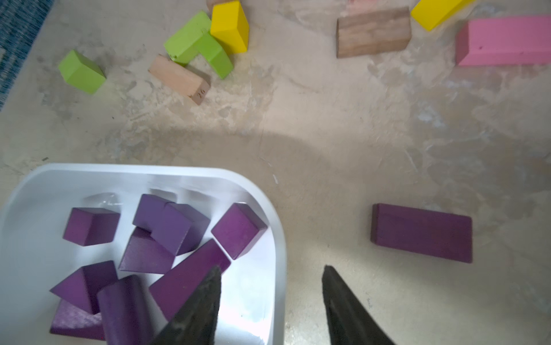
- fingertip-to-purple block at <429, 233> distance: 11.8 centimeters
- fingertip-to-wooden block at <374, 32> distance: 20.2 centimeters
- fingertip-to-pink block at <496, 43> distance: 22.7 centimeters
